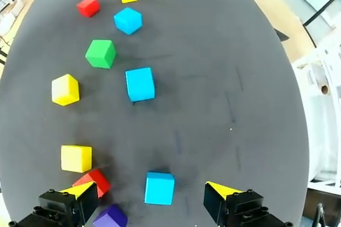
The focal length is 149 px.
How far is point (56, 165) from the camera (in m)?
0.178
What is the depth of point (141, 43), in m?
0.192
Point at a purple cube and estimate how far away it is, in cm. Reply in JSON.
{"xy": [111, 221], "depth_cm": 14.4}
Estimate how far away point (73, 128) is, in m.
0.182
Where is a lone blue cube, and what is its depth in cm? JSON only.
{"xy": [160, 188], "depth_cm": 14.9}
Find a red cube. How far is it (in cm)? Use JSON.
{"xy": [100, 181], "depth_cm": 16.2}
